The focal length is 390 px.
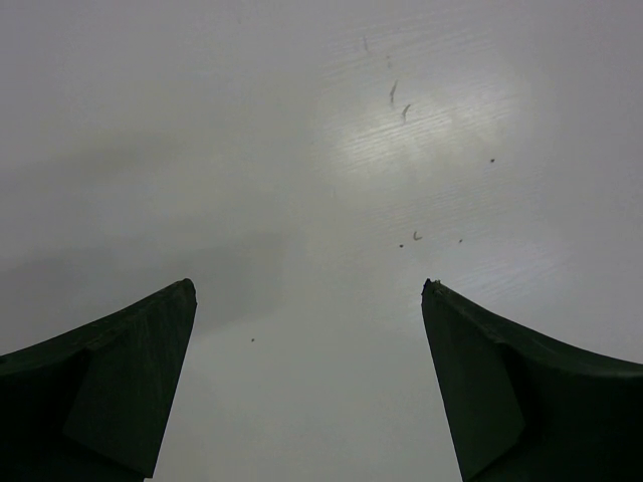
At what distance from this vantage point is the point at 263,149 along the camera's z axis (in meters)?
0.29

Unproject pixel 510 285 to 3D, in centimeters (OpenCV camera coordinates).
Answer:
(16.4, 3.9, 34.6)

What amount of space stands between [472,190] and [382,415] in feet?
0.70

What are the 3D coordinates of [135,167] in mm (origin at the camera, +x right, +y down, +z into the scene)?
(-138, -54, 283)

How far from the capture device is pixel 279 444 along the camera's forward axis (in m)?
0.35

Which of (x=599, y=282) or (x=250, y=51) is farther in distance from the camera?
(x=599, y=282)

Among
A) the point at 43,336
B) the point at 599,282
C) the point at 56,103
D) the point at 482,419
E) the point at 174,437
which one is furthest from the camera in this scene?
the point at 599,282

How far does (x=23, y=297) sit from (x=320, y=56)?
285 mm

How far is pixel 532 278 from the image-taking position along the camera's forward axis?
13.68 inches

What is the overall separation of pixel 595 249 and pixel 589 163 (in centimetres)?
7.8

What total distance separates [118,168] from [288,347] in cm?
19.1

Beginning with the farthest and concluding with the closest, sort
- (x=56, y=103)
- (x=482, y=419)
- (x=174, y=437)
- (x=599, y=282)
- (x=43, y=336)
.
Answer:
(x=599, y=282) → (x=174, y=437) → (x=43, y=336) → (x=56, y=103) → (x=482, y=419)

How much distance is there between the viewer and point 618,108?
326 mm

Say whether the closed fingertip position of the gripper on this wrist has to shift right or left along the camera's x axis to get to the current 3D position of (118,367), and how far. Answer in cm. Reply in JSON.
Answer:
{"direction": "left", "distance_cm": 4.3}

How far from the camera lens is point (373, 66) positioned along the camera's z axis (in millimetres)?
293

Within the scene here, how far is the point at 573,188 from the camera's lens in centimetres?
33.5

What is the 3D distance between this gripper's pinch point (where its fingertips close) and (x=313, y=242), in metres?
0.17

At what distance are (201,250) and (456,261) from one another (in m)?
0.21

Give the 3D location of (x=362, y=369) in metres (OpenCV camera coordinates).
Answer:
(0.032, 0.111, 0.342)

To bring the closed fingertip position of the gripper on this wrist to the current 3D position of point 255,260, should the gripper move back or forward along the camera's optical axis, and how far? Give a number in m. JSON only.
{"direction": "forward", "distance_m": 0.161}

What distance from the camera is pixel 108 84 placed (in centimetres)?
27.0

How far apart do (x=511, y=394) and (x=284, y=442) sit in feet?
1.03

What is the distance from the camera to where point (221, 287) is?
1.020 feet

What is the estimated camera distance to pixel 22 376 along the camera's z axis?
0.07 metres

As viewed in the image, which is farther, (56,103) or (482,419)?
(56,103)

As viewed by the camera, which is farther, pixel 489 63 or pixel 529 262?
pixel 529 262

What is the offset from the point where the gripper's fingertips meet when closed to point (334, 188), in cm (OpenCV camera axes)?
(1.4, -6.0, 15.8)
